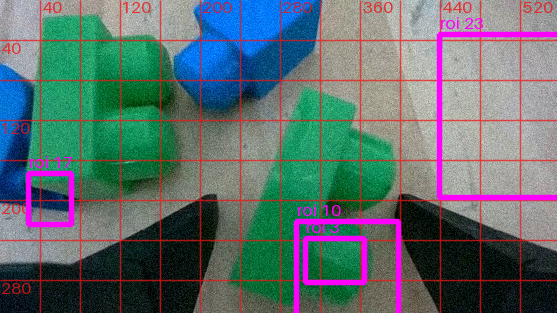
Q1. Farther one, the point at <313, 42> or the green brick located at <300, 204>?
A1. the point at <313, 42>

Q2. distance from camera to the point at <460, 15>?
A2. 4.8 inches

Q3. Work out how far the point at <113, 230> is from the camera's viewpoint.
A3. 4.0 inches

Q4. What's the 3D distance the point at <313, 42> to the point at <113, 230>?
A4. 4.1 inches

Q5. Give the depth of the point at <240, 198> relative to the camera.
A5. 4.1 inches

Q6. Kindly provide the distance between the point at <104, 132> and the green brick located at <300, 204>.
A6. 2.4 inches

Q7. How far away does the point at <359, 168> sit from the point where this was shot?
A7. 3.3 inches

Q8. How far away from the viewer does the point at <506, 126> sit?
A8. 4.3 inches

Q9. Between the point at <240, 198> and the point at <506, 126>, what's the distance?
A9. 4.2 inches

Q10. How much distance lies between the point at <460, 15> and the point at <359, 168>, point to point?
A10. 3.7 inches

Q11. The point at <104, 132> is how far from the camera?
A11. 3.2 inches

